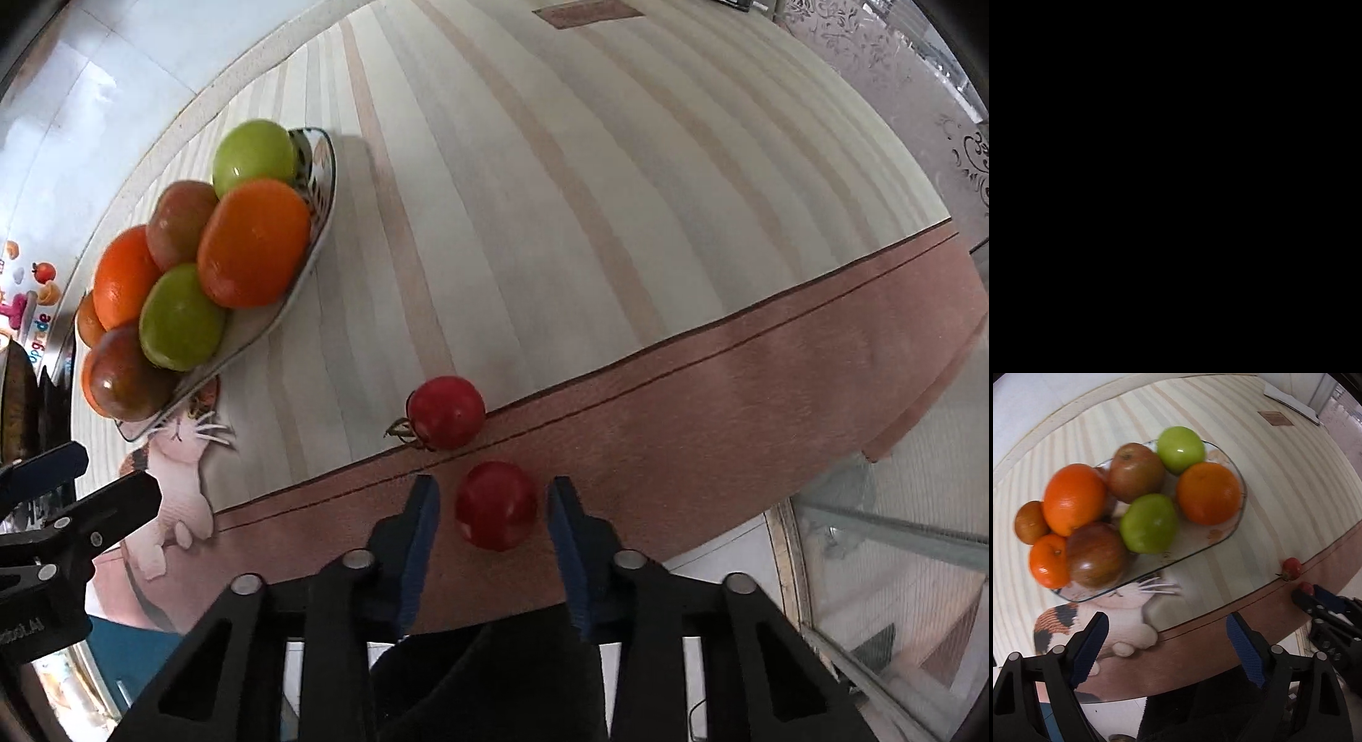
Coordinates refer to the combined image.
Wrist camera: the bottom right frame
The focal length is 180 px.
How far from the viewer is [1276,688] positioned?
0.150 ft

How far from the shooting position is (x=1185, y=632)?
0.181 meters

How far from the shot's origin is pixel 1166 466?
0.168 meters

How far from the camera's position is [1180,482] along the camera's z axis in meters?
0.154

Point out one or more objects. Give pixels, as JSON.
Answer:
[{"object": "oval glass dish", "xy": [1195, 539]}]

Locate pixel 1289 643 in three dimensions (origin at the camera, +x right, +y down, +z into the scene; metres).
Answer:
(0.727, 0.531, 0.851)

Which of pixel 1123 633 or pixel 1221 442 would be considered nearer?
pixel 1123 633

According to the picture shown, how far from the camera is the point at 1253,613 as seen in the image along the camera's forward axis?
179 mm

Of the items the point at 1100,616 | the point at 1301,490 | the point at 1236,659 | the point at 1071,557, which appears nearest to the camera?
the point at 1100,616

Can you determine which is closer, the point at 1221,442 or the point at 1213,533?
the point at 1213,533

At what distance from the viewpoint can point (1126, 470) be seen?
0.140 meters

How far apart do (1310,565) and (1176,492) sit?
0.193 metres

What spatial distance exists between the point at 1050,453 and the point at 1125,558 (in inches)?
12.53

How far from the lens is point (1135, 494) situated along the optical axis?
0.512 ft

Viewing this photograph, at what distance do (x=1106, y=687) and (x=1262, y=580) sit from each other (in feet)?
0.800

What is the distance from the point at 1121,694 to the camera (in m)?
0.171

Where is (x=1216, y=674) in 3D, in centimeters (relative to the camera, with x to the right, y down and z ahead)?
(4.9, 13.9, 17.1)

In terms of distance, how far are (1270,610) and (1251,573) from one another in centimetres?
5.1
